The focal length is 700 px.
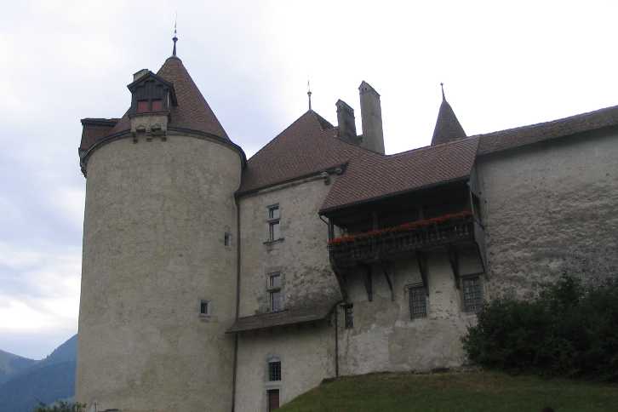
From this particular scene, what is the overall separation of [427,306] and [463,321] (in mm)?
1526

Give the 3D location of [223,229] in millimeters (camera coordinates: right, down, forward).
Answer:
(-3909, 1070, 32062)

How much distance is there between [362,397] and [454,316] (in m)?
4.72

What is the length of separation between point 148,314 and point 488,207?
1430 centimetres

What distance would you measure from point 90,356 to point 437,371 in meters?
14.1

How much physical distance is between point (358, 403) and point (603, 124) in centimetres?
1312

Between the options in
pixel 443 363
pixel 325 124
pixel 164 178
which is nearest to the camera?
pixel 443 363

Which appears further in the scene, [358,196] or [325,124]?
[325,124]

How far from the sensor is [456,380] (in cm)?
2388

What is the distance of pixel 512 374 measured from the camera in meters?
23.2

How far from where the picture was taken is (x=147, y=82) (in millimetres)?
32312

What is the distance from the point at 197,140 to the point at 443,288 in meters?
13.2

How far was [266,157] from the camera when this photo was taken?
34.9m

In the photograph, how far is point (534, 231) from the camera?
2572cm

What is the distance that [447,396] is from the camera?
22.3 m

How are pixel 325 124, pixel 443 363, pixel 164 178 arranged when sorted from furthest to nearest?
pixel 325 124 → pixel 164 178 → pixel 443 363

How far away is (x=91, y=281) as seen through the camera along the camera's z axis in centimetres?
3025

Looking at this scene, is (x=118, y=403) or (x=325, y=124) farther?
(x=325, y=124)

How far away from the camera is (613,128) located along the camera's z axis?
25.2m

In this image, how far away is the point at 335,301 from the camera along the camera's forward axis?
93.7 ft

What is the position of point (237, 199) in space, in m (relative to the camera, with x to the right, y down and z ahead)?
(-3.42, -0.30, 33.34)

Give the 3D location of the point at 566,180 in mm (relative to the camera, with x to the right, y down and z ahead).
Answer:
(9449, -953, 25750)

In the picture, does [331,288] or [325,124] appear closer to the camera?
[331,288]
